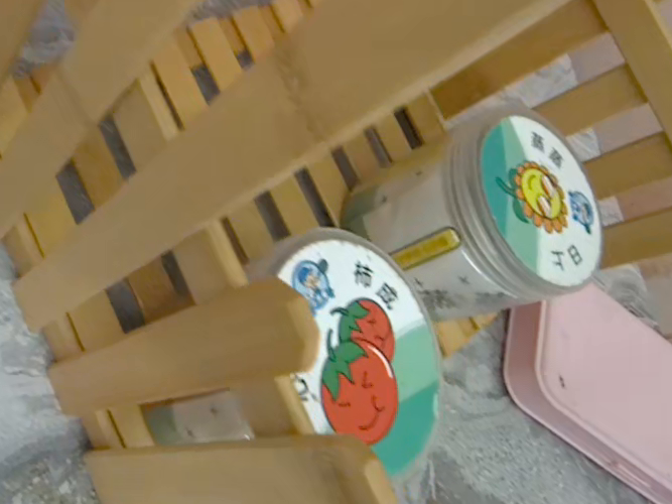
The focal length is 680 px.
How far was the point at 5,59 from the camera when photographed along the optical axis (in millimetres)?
205

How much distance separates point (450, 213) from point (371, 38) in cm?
20.0

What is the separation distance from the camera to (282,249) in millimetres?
233

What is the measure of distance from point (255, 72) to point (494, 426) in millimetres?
344

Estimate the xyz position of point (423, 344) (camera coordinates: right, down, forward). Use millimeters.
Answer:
(27, 29, 258)

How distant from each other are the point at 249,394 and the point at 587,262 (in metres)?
0.201

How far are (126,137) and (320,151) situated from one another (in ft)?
0.249

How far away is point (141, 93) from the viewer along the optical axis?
0.167 metres

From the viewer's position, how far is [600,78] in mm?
378

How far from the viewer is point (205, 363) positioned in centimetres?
18.4

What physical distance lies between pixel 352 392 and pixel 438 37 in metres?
0.148

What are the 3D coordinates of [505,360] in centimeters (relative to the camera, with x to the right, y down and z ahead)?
(9.2, 5.8, 45.0)

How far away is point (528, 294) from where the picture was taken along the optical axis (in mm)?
323

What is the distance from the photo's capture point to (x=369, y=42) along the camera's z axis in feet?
0.368

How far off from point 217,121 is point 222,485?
105 millimetres

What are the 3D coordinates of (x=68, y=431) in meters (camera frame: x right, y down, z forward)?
(-0.111, 0.070, 0.269)

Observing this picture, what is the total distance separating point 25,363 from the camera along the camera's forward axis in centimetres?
26.3

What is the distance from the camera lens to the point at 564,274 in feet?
1.056
